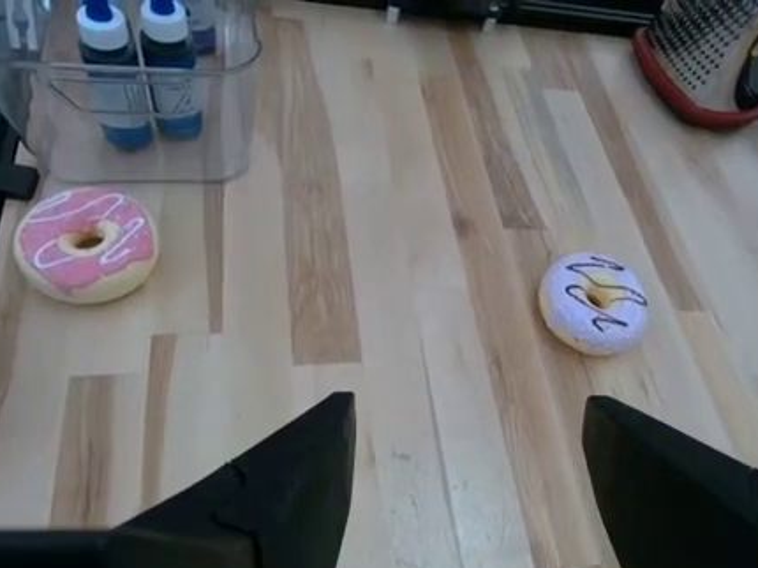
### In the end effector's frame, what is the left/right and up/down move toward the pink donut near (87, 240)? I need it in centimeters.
22.8cm left, then 2.5cm down

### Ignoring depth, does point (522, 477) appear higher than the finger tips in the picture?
nope

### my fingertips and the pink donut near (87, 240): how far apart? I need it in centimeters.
35.5cm

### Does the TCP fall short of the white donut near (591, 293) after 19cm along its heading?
yep

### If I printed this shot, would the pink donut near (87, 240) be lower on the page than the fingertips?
nope

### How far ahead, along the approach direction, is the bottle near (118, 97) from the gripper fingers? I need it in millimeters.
279mm

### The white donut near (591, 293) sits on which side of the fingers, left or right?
right

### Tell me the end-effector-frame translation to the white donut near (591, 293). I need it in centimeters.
12.0cm right, then 7.6cm down, then 31.6cm forward

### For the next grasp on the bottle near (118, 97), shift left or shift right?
left

